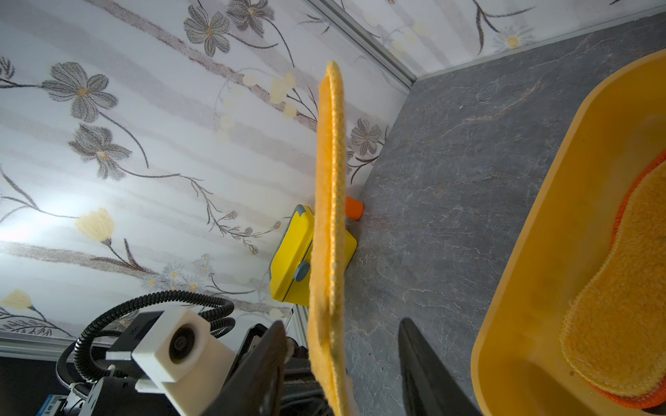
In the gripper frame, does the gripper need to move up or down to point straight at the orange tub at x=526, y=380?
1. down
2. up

1

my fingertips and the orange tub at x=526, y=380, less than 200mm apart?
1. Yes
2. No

2

